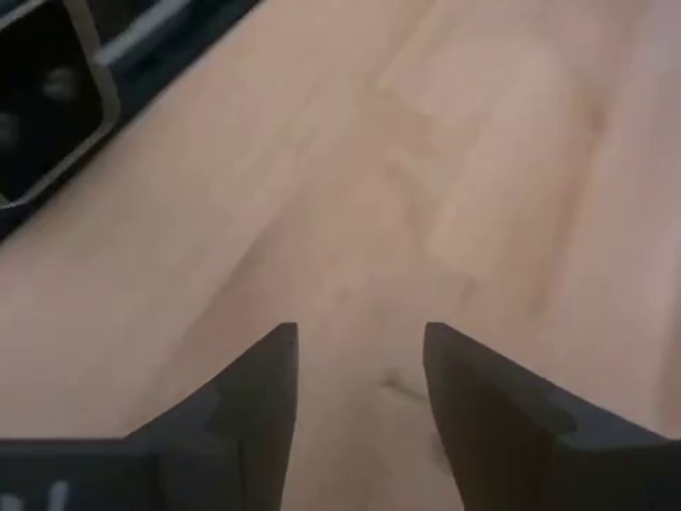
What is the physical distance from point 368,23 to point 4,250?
0.16 metres

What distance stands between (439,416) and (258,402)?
4.5cm

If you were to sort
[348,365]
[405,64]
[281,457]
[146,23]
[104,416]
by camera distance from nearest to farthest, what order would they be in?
[281,457] < [104,416] < [348,365] < [146,23] < [405,64]

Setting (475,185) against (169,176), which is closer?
(169,176)

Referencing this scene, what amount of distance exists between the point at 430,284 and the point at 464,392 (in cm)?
6.8

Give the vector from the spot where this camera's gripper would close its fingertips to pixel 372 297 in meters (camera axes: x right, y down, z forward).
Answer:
(0.003, -0.006, 0.033)

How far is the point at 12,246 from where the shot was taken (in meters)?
0.12

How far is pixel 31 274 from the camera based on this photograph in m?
0.12

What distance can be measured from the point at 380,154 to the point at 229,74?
2.44 inches

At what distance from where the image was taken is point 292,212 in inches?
5.84

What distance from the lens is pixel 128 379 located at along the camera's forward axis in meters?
0.12

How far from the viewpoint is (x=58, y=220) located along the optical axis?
129 mm

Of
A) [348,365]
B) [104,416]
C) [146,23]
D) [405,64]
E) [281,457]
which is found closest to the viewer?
[281,457]

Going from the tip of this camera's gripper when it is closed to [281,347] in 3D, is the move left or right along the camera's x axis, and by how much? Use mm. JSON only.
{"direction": "left", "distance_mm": 18}

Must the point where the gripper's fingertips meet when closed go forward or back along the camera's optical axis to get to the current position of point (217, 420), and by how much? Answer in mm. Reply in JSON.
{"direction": "back", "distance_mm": 48}

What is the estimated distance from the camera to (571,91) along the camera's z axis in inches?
8.18

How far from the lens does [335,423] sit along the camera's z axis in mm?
124

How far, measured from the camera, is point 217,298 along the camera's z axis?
0.428ft

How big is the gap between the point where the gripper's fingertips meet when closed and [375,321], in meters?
0.03

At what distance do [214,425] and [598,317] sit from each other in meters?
0.14

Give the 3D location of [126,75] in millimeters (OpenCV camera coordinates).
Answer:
(-70, -58, 148)

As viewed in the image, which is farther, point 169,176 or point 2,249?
point 169,176

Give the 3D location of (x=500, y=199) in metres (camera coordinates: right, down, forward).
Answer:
(0.058, -0.021, 0.172)

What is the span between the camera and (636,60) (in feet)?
0.76

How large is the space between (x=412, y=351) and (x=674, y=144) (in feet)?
0.54

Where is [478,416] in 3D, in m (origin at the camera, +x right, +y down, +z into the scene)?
(0.023, 0.027, 0.078)

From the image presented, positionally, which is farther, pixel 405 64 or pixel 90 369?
pixel 405 64
